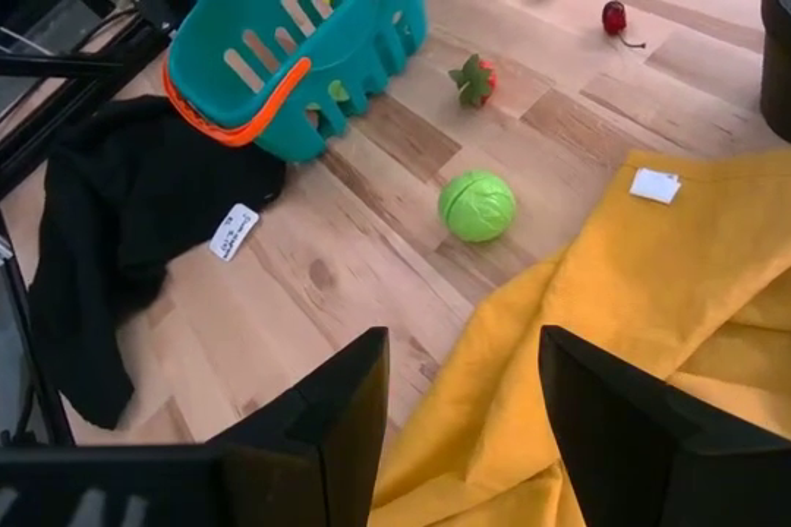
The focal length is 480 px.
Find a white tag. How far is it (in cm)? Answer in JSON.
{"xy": [242, 218], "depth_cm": 42.9}
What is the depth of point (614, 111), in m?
0.35
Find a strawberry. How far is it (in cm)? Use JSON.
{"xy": [476, 78], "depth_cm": 36.9}
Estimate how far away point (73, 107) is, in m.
0.59
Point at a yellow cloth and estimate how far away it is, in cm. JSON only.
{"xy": [700, 283], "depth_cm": 26.1}
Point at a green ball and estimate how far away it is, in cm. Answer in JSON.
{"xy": [476, 199], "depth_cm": 31.3}
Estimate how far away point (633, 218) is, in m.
0.30
